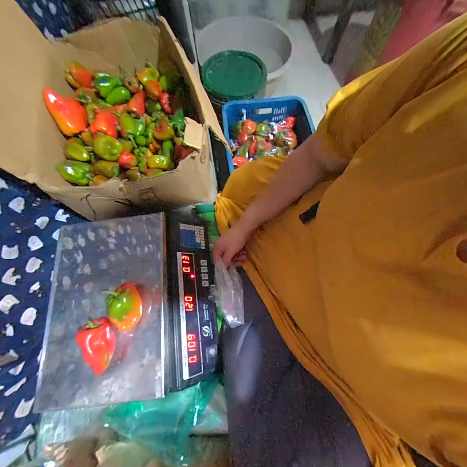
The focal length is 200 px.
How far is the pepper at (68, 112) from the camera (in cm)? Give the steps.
Endpoints: (46, 88), (75, 135)
Actual span ≈ 14.2 cm
Span in pixels = √((75 - 46)² + (135 - 88)²) = 55 px
Distance from the camera = focal length × actual span / span in pixels = 200 × 14.2 / 55 = 51.6 cm
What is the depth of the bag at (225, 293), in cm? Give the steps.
Endpoints: (224, 263), (227, 325)
Actual span ≈ 13.4 cm
Span in pixels = √((227 - 224)² + (325 - 263)²) = 62 px
Distance from the camera = focal length × actual span / span in pixels = 200 × 13.4 / 62 = 43.2 cm
